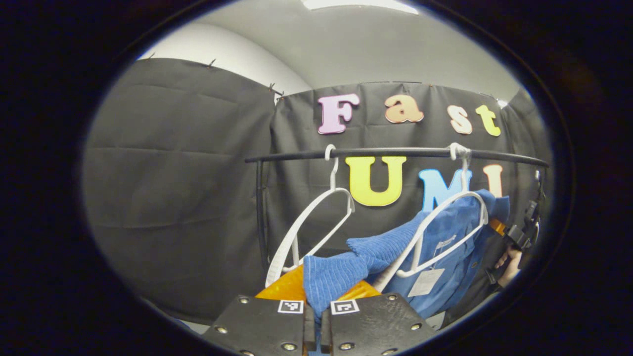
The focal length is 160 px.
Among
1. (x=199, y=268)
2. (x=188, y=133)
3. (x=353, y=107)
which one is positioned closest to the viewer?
(x=199, y=268)

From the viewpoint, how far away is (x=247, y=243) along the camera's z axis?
31.87 inches

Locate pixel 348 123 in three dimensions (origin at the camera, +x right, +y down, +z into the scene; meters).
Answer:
(0.221, -0.441, 0.998)

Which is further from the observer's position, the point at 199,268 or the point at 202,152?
the point at 202,152

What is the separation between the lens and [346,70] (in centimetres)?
204.0

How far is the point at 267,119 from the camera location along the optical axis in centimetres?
118.9

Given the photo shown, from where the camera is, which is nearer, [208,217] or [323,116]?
[208,217]

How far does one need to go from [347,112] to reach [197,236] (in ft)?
4.11

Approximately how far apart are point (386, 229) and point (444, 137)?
29.55 inches

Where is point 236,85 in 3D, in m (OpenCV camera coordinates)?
(-0.647, -0.875, 0.936)

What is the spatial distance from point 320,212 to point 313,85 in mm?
2943

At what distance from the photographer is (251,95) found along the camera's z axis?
3.505 feet

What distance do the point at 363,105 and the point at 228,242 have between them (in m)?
1.31

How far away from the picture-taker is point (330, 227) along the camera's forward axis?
83.9cm

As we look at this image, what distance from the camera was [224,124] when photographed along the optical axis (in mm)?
850

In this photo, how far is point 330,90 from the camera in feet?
3.63

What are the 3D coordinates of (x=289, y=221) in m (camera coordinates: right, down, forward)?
(-0.167, 0.292, 0.938)

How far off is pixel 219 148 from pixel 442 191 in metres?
1.34

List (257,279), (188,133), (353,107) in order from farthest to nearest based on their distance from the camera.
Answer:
1. (353,107)
2. (257,279)
3. (188,133)

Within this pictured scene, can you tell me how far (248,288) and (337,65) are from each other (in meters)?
3.27

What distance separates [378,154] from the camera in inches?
10.47

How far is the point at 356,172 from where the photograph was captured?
88.8cm
